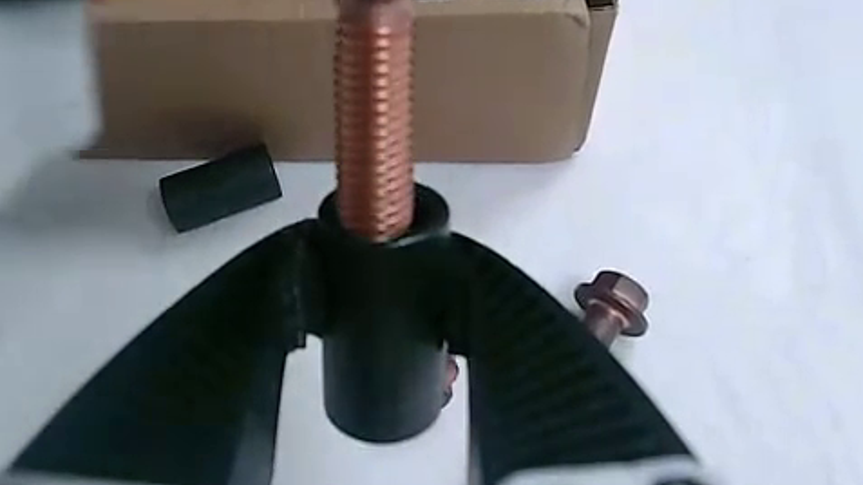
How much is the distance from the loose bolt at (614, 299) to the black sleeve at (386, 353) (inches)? I get 4 in.
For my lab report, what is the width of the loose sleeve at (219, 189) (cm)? Something like 2 cm.
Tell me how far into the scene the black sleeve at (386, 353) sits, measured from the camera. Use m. I'd say 0.12 m.
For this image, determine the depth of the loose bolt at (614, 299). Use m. 0.21 m from the camera.
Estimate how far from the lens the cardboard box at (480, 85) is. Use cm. Somewhere near 23 cm.
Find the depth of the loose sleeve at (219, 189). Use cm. Approximately 24 cm.
